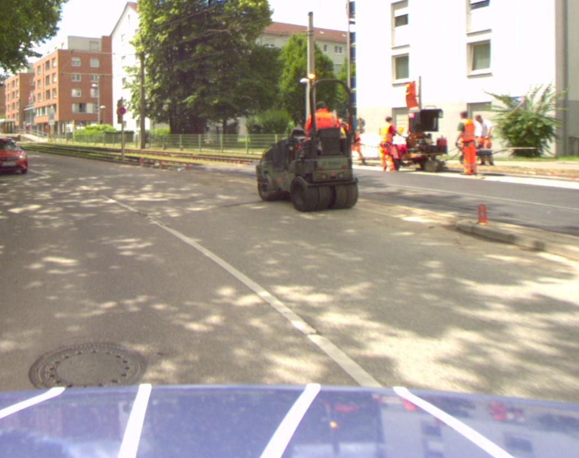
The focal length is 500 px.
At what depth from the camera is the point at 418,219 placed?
9.82 meters

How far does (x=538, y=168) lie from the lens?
19.3 meters

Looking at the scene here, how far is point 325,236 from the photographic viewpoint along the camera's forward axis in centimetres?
828

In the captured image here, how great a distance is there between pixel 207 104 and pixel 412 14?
13.9 meters

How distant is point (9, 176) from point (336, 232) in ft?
47.3

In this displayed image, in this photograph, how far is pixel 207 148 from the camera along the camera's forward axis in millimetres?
36420

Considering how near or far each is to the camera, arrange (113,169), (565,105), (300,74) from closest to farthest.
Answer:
(113,169) → (565,105) → (300,74)

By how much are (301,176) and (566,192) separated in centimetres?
735

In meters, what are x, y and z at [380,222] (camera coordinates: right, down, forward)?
(1.41, -0.17, 9.54)

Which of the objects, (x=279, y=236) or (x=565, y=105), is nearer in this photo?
(x=279, y=236)

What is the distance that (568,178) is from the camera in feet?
51.0

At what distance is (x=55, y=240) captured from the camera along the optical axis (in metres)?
7.40

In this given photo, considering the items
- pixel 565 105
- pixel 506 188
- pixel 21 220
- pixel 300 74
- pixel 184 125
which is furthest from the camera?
pixel 300 74

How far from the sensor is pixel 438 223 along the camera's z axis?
961cm

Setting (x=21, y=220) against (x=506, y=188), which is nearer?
(x=21, y=220)

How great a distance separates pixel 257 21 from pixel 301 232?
92.7ft

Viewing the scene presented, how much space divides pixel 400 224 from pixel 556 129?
546 inches

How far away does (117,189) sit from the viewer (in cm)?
1357

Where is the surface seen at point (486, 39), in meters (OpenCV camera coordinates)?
(8.24, -8.50, 24.19)

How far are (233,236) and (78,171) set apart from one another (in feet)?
43.2

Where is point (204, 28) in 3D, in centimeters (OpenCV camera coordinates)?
(-617, -1440, 3434)

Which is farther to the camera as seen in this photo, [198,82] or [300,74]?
[300,74]

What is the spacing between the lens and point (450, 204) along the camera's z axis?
11535 millimetres
